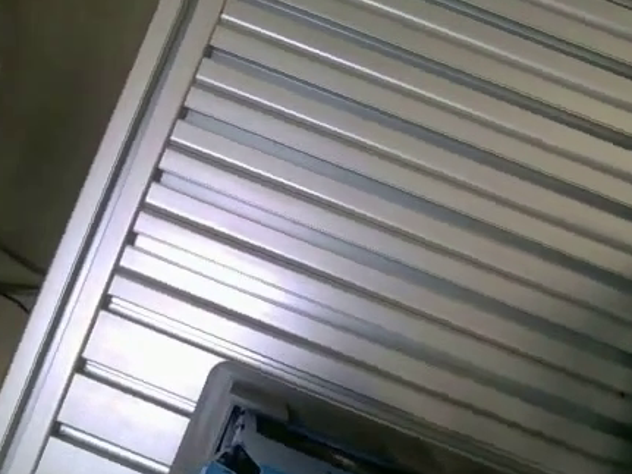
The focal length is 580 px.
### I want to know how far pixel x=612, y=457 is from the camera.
Approximately 33 cm

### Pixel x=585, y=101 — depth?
Approximately 36 cm

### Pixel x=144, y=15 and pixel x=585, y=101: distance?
Approximately 107 cm

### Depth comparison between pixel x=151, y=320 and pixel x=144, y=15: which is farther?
Pixel x=144, y=15

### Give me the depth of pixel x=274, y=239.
Approximately 34 cm

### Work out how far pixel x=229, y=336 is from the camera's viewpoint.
Approximately 33 cm

